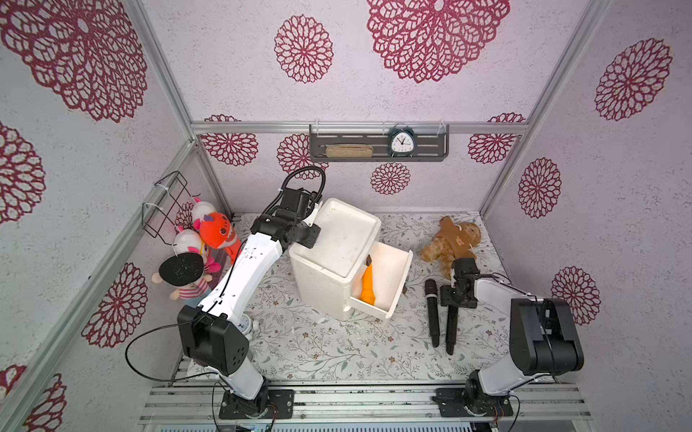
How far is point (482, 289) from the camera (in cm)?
65.7
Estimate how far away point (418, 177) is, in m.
1.148
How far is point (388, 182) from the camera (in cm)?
117.0
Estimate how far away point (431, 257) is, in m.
0.968
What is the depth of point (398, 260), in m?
0.919
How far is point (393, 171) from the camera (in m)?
1.126
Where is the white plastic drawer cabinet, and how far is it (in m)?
(324, 275), 0.737 m
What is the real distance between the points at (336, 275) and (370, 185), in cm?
57.7
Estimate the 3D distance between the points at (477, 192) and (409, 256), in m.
0.548
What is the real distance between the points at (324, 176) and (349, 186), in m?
0.511
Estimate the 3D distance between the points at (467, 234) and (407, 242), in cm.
23.4
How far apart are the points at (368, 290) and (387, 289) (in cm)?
7.1
